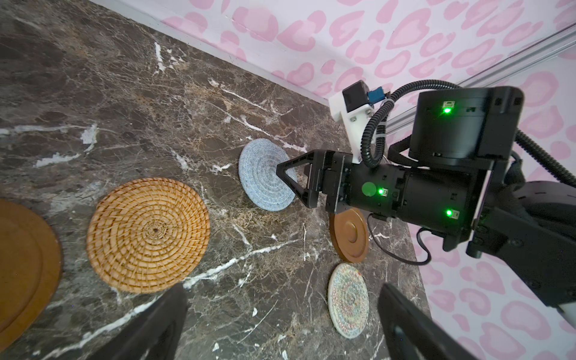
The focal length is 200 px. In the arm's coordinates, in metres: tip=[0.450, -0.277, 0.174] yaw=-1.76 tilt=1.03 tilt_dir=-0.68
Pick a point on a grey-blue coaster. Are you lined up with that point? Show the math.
Grey-blue coaster: at (268, 193)
Where the gripper would land if lowered vertically: (183, 282)
Offset right in the image ≈ 0.098 m
Offset up in the image ≈ 0.108 m
Image right, in the arm's axes = (cos(yaw), sin(yaw)) = (cos(-1.76), sin(-1.76)) = (-0.188, -0.982)
Image up, in the arm's axes = (-sin(yaw), cos(yaw)) = (0.982, -0.188)
Move = offset right × image right + offset up × image up = 0.098 × (-0.188, -0.982) + 0.108 × (0.982, -0.188) = (0.088, -0.117) m
Target = tip + move = (0.450, -0.277) + (0.088, -0.117) = (0.538, -0.394) m
Distance to move = √(0.088² + (-0.117)²) = 0.146 m
Lined up (within 0.02 m)? 0.146 ≥ 0.02, so no
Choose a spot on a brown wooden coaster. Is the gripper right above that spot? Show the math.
Brown wooden coaster: at (349, 228)
Where the gripper would land if lowered vertically: (183, 282)
Offset right in the image ≈ 0.288 m
Offset up in the image ≈ 0.079 m
Image right, in the arm's axes = (cos(yaw), sin(yaw)) = (cos(-1.76), sin(-1.76)) = (-0.188, -0.982)
Image up, in the arm's axes = (-sin(yaw), cos(yaw)) = (0.982, -0.188)
Move = offset right × image right + offset up × image up = 0.288 × (-0.188, -0.982) + 0.079 × (0.982, -0.188) = (0.023, -0.298) m
Target = tip + move = (0.450, -0.277) + (0.023, -0.298) = (0.473, -0.575) m
Distance to move = √(0.023² + (-0.298)²) = 0.299 m
Lined up (within 0.02 m)? 0.299 ≥ 0.02, so no
